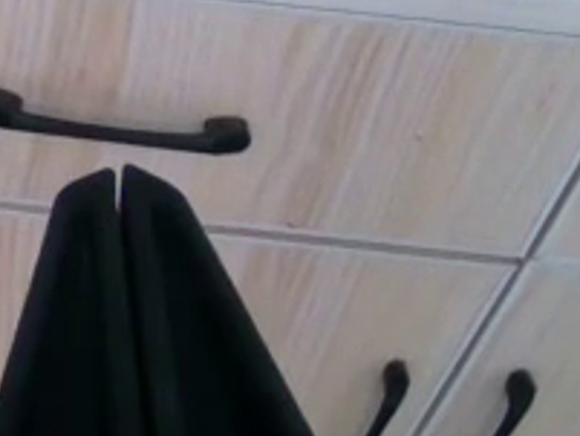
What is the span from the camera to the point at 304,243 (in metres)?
0.512

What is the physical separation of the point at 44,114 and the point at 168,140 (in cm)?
6.0

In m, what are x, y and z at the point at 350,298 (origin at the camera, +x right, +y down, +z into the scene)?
(0.033, 0.045, 0.542)

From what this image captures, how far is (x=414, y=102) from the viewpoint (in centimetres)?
45.9

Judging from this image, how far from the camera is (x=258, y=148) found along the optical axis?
0.466m

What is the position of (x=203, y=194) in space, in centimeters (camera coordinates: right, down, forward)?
(-4.1, -1.1, 48.2)

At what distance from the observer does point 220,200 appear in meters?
0.486

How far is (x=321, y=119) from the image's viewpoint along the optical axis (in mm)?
460

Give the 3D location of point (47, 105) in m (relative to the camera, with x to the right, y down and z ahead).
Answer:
(-0.109, -0.052, 0.434)

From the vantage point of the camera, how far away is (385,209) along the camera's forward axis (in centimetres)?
50.1

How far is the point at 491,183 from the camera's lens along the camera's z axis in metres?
0.496

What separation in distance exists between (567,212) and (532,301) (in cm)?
6.4

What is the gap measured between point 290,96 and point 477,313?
185 millimetres

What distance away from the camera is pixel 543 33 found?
1.453 feet

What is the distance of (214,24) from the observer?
16.48 inches
